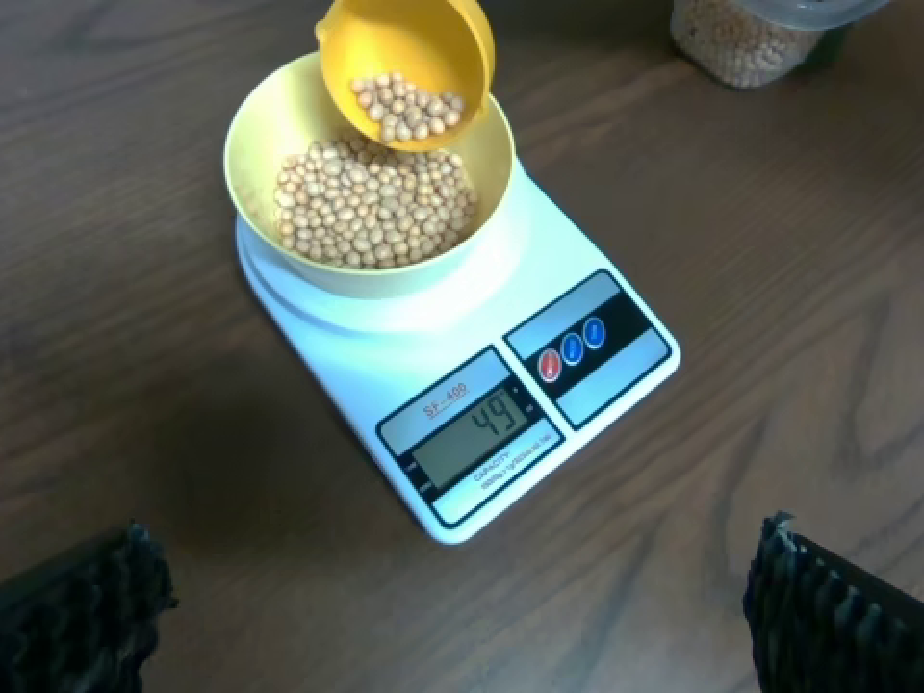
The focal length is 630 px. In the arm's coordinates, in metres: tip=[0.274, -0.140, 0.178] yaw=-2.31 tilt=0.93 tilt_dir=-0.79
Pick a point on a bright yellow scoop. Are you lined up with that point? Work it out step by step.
Bright yellow scoop: pixel (407, 56)
Spot straight below the gripper: (428, 627)
Gap right in the picture ≈ -0.018 m
Gap up in the picture ≈ 0.213 m
Picture right, in the arm's axes = (cos(yaw), sin(yaw)) = (cos(-2.31), sin(-2.31)) = (-0.674, -0.739)
Picture up, in the arm's axes = (-sin(yaw), cos(yaw)) = (0.739, -0.674)
Move = gap right * picture right + gap up * picture up = -0.018 * (-0.674, -0.739) + 0.213 * (0.739, -0.674) = (0.170, -0.130) m
Goal = tip + move = (0.274, -0.140) + (0.170, -0.130) = (0.444, -0.270) m
Distance to move = sqrt(0.170^2 + (-0.130)^2) = 0.214 m
Lined up (within 0.02 m)? 0.214 >= 0.02, so no
